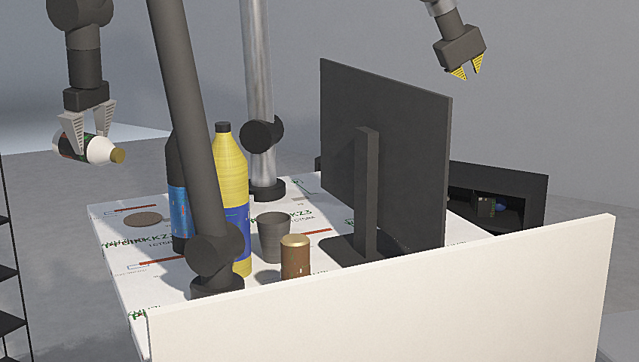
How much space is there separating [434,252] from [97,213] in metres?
0.96

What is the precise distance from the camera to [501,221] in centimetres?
249.9

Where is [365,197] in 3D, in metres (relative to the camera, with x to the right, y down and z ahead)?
(0.093, 0.035, 1.377)

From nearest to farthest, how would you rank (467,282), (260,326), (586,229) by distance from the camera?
1. (260,326)
2. (467,282)
3. (586,229)

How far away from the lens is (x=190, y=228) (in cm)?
144.0

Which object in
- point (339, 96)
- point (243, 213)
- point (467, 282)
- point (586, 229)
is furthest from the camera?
point (339, 96)

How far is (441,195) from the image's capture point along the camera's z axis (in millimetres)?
1171

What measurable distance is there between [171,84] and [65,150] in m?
0.31

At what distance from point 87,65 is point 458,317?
792mm

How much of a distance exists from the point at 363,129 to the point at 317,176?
24.73 inches

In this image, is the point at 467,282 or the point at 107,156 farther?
the point at 107,156

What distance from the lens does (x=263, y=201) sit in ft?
5.79

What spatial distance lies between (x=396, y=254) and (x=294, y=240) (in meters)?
0.32

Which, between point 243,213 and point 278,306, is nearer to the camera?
point 278,306

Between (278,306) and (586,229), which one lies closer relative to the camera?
(278,306)

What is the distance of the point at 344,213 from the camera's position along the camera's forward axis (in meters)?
1.69

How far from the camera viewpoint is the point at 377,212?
1.40 m

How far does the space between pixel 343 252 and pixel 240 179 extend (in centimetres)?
29.8

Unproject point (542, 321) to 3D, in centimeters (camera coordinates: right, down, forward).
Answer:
(40.6, 25.7, 123.4)

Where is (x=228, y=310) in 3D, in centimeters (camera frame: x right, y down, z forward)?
(-12.8, 18.2, 95.2)

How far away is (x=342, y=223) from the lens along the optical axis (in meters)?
1.63

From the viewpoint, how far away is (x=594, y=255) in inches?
48.87

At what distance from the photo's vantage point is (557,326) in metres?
1.25
